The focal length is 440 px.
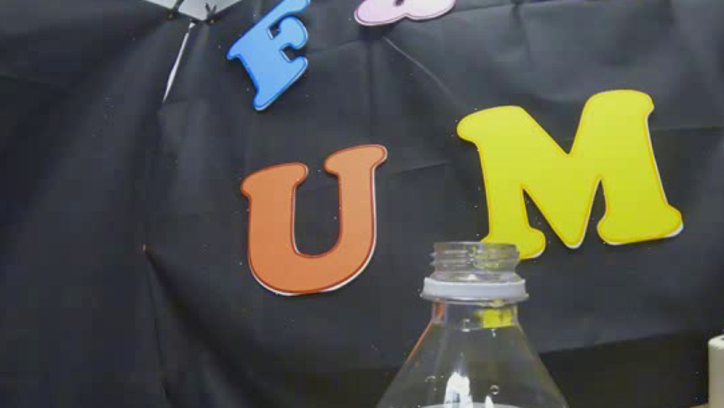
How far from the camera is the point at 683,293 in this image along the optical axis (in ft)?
1.580

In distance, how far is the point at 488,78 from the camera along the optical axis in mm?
677

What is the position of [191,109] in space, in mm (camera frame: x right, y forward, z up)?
(-401, 908, 259)

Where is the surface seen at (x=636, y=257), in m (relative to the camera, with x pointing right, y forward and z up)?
(0.401, 0.524, -0.077)

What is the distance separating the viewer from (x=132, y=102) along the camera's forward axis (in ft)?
2.820

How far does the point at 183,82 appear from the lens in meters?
0.957

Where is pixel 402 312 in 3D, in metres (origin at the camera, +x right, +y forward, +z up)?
(0.059, 0.618, -0.185)

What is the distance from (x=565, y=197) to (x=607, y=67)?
292 millimetres

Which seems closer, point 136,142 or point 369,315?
point 369,315

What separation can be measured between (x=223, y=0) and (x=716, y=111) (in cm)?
128.2

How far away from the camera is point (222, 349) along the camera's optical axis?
0.703 meters

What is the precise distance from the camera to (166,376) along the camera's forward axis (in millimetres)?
697

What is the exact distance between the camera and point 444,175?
0.657 m

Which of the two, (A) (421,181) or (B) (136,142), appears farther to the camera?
(B) (136,142)

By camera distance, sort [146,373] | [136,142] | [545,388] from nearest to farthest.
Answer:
[545,388] → [146,373] → [136,142]

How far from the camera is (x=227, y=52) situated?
0.955 m

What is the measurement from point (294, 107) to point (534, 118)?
0.449 m

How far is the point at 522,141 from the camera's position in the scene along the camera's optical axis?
62.6 cm

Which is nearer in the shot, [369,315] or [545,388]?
[545,388]

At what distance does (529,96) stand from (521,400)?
2.134 feet

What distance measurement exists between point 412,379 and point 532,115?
623 millimetres

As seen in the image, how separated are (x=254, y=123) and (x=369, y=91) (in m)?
0.248

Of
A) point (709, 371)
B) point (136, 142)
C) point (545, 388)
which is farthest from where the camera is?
point (136, 142)
